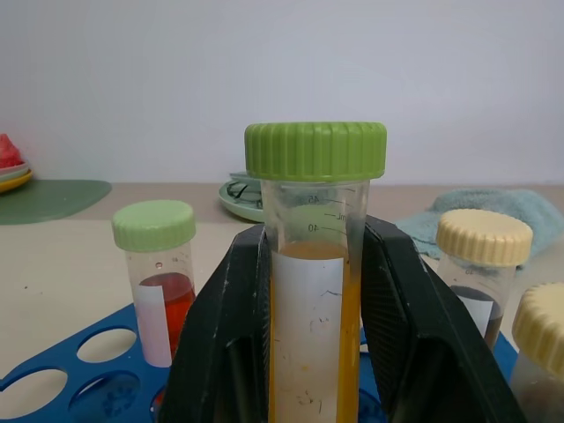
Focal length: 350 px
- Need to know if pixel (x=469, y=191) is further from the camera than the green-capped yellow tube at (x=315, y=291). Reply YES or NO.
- YES
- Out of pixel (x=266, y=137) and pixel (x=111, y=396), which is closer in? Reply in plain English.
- Between pixel (x=266, y=137) and pixel (x=111, y=396), the lens is nearest to pixel (x=266, y=137).
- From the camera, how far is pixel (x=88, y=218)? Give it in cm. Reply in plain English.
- The distance from the camera to pixel (x=88, y=218) is 47.5cm.
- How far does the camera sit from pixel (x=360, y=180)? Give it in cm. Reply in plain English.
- The distance from the camera to pixel (x=360, y=180) is 7.5cm.
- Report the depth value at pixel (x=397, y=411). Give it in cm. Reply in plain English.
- Measured from the camera, pixel (x=397, y=411) is 6.8cm away.
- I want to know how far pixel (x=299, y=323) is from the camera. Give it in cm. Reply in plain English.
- Looking through the camera, pixel (x=299, y=323) is about 8.5cm away.
